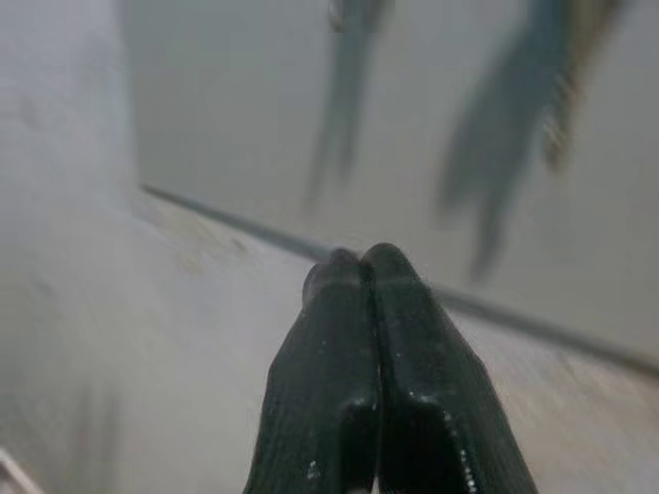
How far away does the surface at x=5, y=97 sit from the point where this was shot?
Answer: About 35.8 cm
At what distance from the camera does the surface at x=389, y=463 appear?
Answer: About 6.2 cm
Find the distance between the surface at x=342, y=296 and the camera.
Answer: About 7.1 cm
